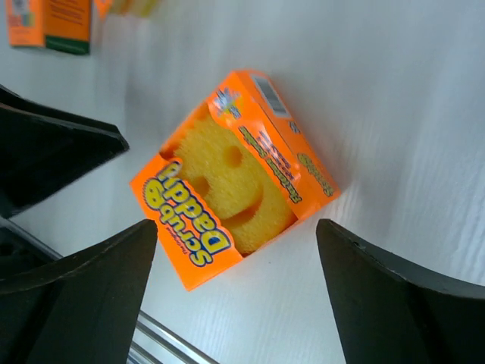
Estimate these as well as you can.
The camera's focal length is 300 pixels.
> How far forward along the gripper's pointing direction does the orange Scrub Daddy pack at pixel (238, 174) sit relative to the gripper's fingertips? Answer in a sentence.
The forward distance from the fingertips along the approach axis to the orange Scrub Daddy pack at pixel (238, 174) is 49 millimeters.
